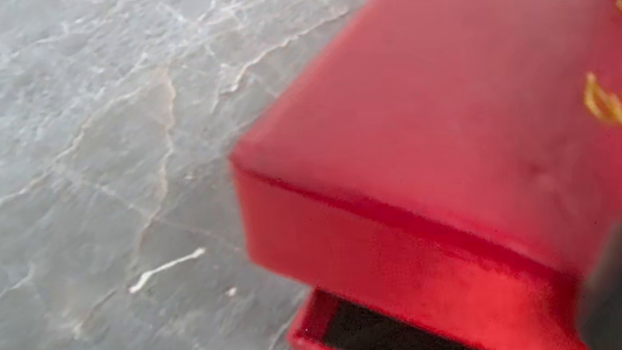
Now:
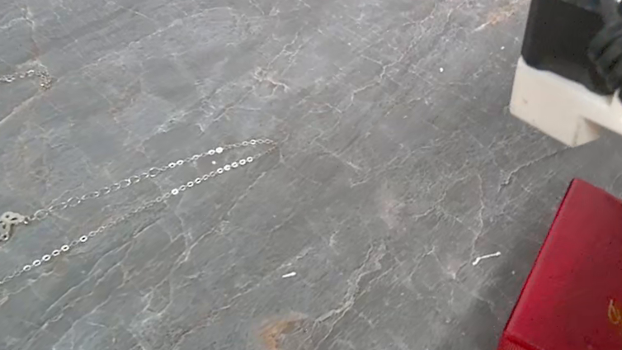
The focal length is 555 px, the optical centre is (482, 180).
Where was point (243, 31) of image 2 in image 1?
out of view
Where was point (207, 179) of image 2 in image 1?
out of view
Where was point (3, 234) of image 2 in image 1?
out of view
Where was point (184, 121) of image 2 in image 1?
out of view
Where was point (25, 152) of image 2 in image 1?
out of view
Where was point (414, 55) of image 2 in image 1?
out of view
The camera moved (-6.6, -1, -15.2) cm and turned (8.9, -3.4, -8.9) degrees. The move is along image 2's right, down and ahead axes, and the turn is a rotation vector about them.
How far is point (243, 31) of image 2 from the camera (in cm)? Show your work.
Same point in image 1: out of view, so can't triangulate
Depth by eye ≈ 32.9 cm
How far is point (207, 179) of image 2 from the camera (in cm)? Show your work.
Same point in image 1: out of view, so can't triangulate
Depth by eye ≈ 27.0 cm
